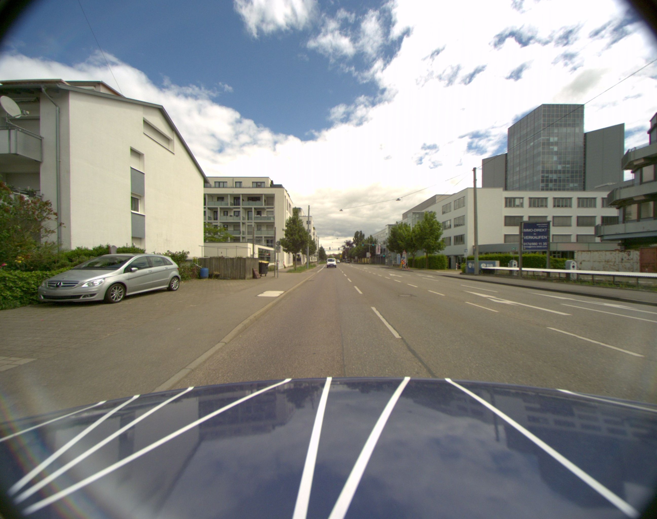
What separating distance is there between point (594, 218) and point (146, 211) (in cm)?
7222

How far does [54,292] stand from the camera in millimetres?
6331

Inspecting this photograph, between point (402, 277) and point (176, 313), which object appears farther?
point (402, 277)

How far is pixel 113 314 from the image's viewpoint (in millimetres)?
6347

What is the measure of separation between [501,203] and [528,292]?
41.4 m

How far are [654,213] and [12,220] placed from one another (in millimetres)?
43999

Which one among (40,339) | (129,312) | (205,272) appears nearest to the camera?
(40,339)

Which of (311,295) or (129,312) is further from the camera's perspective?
(311,295)

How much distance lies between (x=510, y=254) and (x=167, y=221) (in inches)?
1614

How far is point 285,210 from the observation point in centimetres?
4546

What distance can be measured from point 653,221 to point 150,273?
3959 cm

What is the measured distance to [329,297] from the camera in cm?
974

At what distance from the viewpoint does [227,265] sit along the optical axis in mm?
15816

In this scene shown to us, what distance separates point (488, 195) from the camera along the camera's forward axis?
43.4 meters

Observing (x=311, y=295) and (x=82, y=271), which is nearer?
(x=82, y=271)

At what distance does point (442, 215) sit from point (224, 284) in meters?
52.3

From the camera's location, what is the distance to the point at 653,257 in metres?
17.7

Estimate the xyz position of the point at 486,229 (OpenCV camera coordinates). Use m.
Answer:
(29.64, -6.16, 43.53)

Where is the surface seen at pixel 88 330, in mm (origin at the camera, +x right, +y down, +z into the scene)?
(-5230, 1473, 4999)

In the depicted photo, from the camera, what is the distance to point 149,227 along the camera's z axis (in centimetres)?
1530

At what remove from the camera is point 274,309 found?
7.78 meters

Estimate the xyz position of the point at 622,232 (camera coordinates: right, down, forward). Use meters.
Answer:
(30.48, -3.12, 23.99)

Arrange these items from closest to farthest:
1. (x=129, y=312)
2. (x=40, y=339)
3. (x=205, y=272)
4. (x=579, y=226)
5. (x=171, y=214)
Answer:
(x=40, y=339), (x=129, y=312), (x=205, y=272), (x=171, y=214), (x=579, y=226)
